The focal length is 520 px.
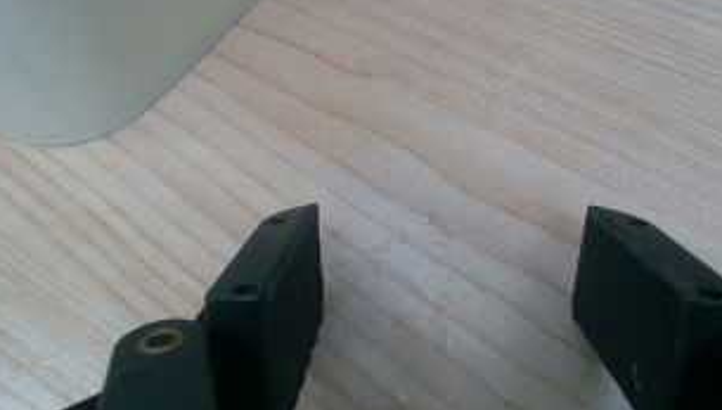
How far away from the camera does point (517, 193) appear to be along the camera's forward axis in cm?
12.0

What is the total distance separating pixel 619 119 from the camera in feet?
0.427

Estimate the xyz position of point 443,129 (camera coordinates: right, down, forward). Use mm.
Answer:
(22, -19, 132)

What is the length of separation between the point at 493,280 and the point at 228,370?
6.2 cm

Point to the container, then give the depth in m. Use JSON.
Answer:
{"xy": [76, 36], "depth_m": 0.116}

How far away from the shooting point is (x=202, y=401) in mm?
53

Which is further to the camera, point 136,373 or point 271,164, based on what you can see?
point 271,164

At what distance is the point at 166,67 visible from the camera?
0.465 feet

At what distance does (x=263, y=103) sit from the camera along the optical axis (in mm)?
141

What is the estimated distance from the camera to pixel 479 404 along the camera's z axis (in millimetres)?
96

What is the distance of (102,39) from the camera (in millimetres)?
121

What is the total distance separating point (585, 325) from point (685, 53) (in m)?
0.093

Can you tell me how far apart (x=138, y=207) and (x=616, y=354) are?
10.7 centimetres

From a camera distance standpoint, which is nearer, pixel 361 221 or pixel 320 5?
pixel 361 221

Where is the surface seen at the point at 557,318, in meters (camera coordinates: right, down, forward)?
(0.041, 0.024, 0.104)

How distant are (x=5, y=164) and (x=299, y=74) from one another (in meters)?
0.077

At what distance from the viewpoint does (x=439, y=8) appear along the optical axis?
6.20 inches

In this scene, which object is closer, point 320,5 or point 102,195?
point 102,195
